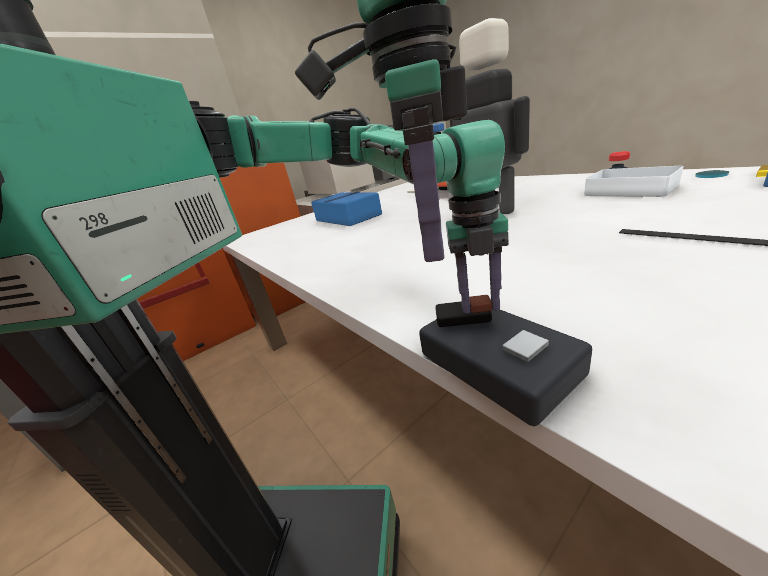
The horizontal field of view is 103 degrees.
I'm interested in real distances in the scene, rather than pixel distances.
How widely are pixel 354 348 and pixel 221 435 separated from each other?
126.8 cm

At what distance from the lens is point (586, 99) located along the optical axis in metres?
3.787

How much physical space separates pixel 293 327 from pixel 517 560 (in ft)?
5.959

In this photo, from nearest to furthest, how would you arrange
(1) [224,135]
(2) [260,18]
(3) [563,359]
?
(3) [563,359] → (1) [224,135] → (2) [260,18]

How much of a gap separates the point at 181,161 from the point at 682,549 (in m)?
1.414

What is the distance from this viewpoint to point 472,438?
1205 mm

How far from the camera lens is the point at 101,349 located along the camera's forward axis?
0.431 metres

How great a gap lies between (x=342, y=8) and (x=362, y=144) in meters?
4.903

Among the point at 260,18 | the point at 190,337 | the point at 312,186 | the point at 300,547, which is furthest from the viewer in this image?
the point at 260,18

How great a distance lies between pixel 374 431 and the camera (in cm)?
131.9

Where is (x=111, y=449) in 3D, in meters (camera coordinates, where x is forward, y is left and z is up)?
(0.429, 0.384, -0.228)

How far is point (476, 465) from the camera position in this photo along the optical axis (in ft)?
3.635

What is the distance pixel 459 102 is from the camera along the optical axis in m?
0.246

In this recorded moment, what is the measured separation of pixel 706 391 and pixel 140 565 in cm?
159.5

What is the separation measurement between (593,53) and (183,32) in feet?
13.853

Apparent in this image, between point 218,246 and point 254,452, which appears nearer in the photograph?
point 218,246

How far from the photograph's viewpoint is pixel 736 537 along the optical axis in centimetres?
26.6

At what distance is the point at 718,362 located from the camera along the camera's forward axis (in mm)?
423

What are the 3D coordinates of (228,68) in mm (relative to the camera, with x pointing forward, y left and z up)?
(3377, 1724, 2433)

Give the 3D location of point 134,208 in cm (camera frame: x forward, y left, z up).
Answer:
(30.6, 25.1, 8.0)

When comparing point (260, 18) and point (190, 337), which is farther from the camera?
point (260, 18)

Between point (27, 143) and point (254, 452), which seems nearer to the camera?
point (27, 143)

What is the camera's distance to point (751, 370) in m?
0.403
